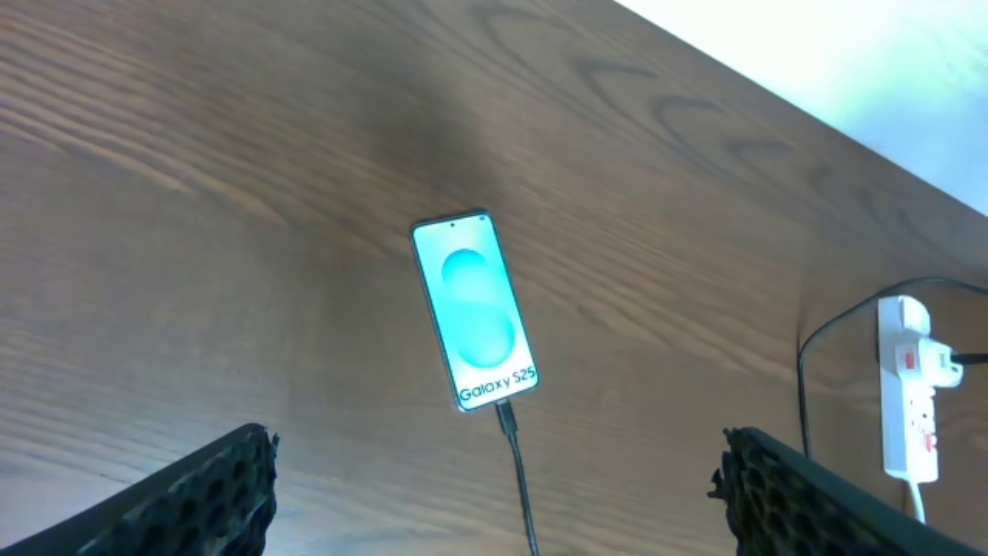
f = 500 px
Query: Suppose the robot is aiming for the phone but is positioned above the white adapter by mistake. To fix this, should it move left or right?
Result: Left.
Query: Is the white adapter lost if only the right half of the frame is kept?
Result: No.
